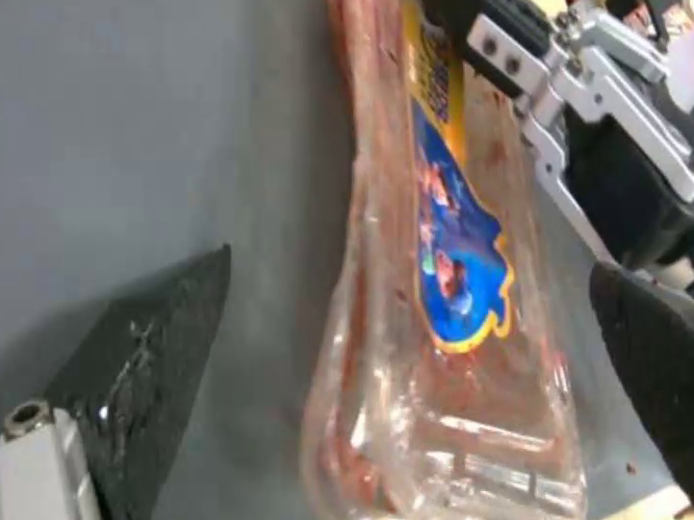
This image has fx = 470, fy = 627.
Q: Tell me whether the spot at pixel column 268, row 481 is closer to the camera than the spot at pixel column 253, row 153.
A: yes
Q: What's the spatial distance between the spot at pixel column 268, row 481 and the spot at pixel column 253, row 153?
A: about 70 millimeters
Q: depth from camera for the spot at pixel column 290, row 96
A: about 159 millimeters
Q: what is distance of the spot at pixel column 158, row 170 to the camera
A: about 115 millimeters
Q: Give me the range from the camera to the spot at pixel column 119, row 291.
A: about 100 millimeters
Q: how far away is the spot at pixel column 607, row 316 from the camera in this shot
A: about 114 millimeters
